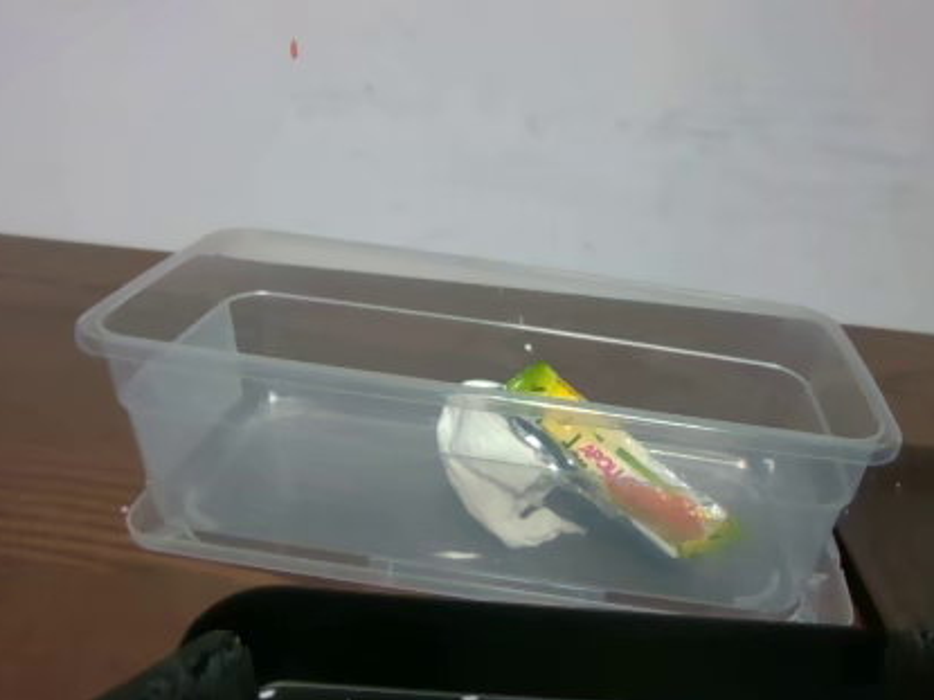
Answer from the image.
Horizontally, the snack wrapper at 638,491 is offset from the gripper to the right.
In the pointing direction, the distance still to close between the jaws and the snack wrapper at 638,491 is 17.6 centimetres.
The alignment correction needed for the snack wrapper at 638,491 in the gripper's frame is 2.9 centimetres to the right and 8.6 centimetres down.
